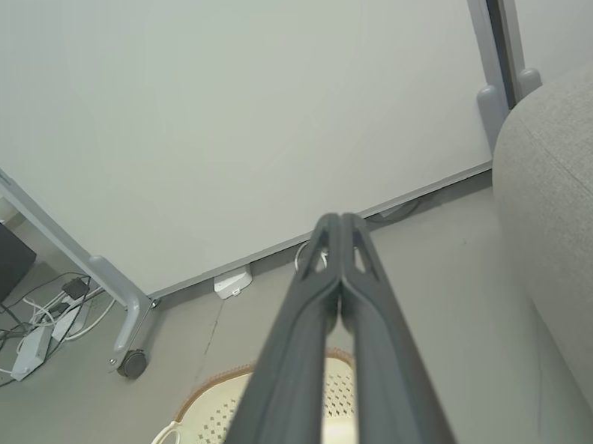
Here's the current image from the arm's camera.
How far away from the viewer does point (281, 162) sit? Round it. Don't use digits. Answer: Seventy-seven centimetres
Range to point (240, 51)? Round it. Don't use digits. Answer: Sixty-five centimetres
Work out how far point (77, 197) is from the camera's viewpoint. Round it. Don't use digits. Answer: Eighty-six centimetres
